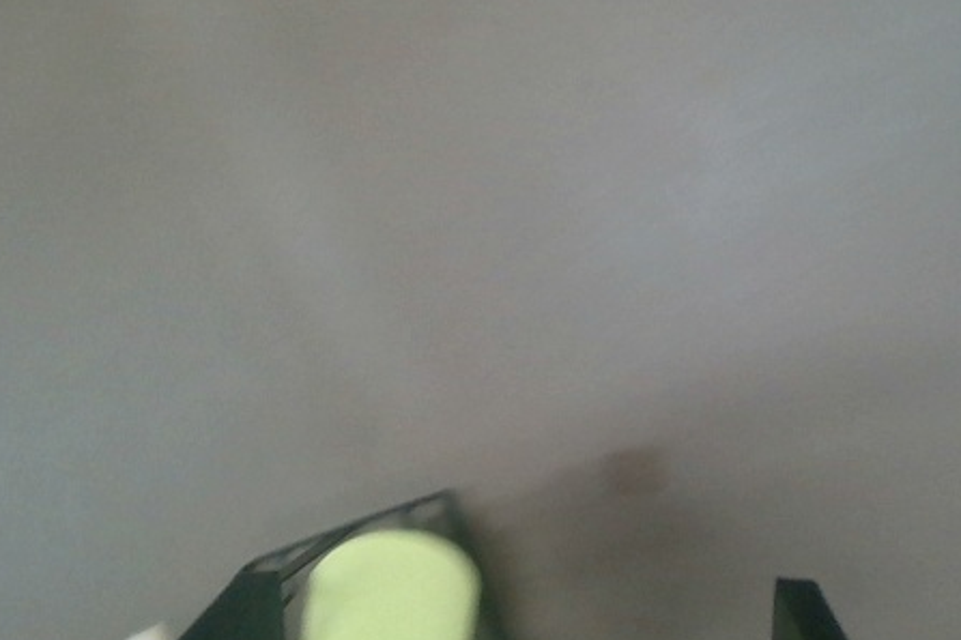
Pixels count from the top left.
end effector tip to the yellow cup distance	197 millimeters
